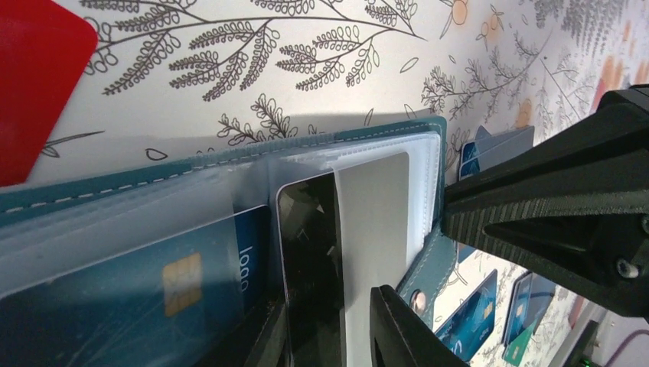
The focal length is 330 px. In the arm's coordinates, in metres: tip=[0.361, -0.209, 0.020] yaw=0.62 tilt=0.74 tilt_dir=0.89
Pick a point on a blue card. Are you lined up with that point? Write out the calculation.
Blue card: at (153, 283)
Spot straight below the gripper: (330, 300)
Error right in the image ≈ -0.044 m
Error up in the image ≈ 0.023 m
Image right, in the arm's axes = (cos(yaw), sin(yaw)) = (cos(0.62), sin(0.62)) = (0.814, 0.581)
Image up, in the arm's axes = (-sin(yaw), cos(yaw)) = (-0.581, 0.814)
Move = error right × image right + error up × image up = -0.044 × (0.814, 0.581) + 0.023 × (-0.581, 0.814) = (-0.049, -0.007) m
New position = tip + move = (0.361, -0.209) + (-0.049, -0.007) = (0.312, -0.216) m
Length of the move = √((-0.049)² + (-0.007)²) = 0.049 m
Lined up (within 0.02 m)? 0.049 ≥ 0.02, so no
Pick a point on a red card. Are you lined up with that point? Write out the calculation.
Red card: at (34, 83)
Spot straight below the gripper: (330, 300)
Error right in the image ≈ -0.055 m
Error up in the image ≈ 0.061 m
Image right, in the arm's axes = (cos(yaw), sin(yaw)) = (cos(0.62), sin(0.62)) = (0.814, 0.581)
Image up, in the arm's axes = (-sin(yaw), cos(yaw)) = (-0.581, 0.814)
Move = error right × image right + error up × image up = -0.055 × (0.814, 0.581) + 0.061 × (-0.581, 0.814) = (-0.080, 0.018) m
New position = tip + move = (0.361, -0.209) + (-0.080, 0.018) = (0.281, -0.191) m
Length of the move = √((-0.080)² + 0.018²) = 0.082 m
Lined up (within 0.02 m)? 0.082 ≥ 0.02, so no
